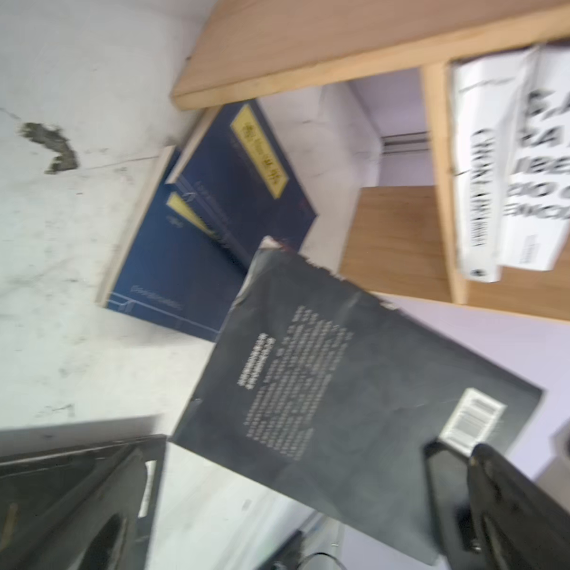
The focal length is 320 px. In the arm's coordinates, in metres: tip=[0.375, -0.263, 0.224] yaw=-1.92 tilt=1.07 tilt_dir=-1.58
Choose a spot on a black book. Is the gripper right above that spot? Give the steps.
Black book: at (332, 386)
Spot straight below the gripper: (13, 340)
Gap right in the picture ≈ 0.106 m
Gap up in the picture ≈ -0.034 m
Picture right, in the arm's axes = (cos(yaw), sin(yaw)) = (cos(-1.92), sin(-1.92)) = (-0.342, -0.940)
Picture up, in the arm's axes = (-sin(yaw), cos(yaw)) = (0.940, -0.342)
Move = gap right × picture right + gap up × picture up = 0.106 × (-0.342, -0.940) + (-0.034) × (0.940, -0.342) = (-0.068, -0.088) m
Target = tip + move = (0.375, -0.263) + (-0.068, -0.088) = (0.307, -0.351) m
Length of the move = √((-0.068)² + (-0.088)²) = 0.111 m
Lined up (within 0.02 m)? 0.111 ≥ 0.02, so no
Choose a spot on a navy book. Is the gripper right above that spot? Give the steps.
Navy book: at (233, 176)
Spot straight below the gripper: (13, 340)
Gap right in the picture ≈ 0.166 m
Gap up in the picture ≈ 0.106 m
Picture right, in the arm's axes = (cos(yaw), sin(yaw)) = (cos(-1.92), sin(-1.92)) = (-0.342, -0.940)
Picture up, in the arm's axes = (-sin(yaw), cos(yaw)) = (0.940, -0.342)
Move = gap right × picture right + gap up × picture up = 0.166 × (-0.342, -0.940) + 0.106 × (0.940, -0.342) = (0.043, -0.192) m
Target = tip + move = (0.375, -0.263) + (0.043, -0.192) = (0.418, -0.455) m
Length of the move = √(0.043² + (-0.192)²) = 0.197 m
Lined up (within 0.02 m)? 0.197 ≥ 0.02, so no
